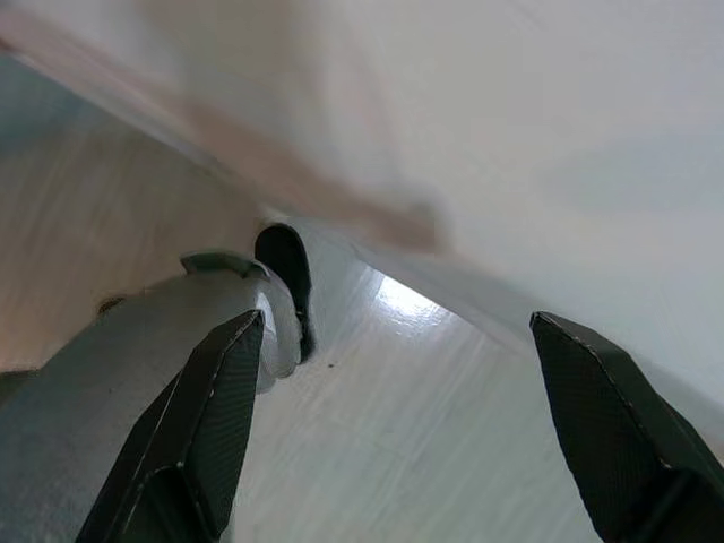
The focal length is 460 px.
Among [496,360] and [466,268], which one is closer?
[466,268]

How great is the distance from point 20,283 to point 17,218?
8.7 cm

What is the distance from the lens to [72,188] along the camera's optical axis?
23.25 inches

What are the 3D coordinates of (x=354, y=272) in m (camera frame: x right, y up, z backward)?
(-0.011, -0.007, -0.638)

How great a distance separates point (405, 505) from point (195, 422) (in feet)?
2.393

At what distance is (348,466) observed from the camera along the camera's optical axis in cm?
69.4

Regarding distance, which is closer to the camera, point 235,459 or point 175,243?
point 235,459

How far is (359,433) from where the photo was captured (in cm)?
68.3

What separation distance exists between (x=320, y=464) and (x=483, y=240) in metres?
0.627

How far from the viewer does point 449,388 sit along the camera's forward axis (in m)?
0.669

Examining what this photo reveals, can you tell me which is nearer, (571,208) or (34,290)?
(571,208)

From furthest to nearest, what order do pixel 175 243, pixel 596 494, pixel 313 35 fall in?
pixel 175 243 > pixel 313 35 > pixel 596 494

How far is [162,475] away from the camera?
6.6 centimetres

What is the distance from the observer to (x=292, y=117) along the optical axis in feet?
0.481

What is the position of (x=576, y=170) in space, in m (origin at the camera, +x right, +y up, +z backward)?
(0.064, 0.029, -0.136)

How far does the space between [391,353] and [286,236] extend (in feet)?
0.730

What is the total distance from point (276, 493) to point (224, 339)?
0.694 m

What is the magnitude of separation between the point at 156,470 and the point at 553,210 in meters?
0.127

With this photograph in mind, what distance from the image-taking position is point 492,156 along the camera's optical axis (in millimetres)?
139

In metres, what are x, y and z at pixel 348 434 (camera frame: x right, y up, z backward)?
(-0.020, -0.253, -0.683)

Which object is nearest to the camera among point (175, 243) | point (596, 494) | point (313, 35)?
point (596, 494)

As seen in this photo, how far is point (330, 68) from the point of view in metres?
0.137

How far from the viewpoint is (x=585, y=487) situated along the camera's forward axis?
8.6cm
